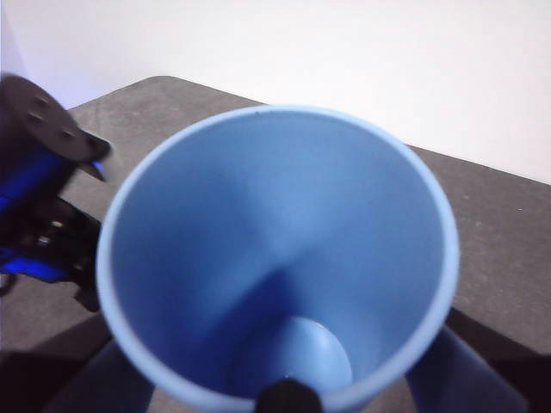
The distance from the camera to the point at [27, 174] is 9.5 in.
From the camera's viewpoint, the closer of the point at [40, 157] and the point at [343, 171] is the point at [343, 171].
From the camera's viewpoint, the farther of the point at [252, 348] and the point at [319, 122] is the point at [252, 348].
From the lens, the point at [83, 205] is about 24.3 in away.
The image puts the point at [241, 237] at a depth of 5.1 in.
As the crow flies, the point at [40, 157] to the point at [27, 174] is 0.5 in.
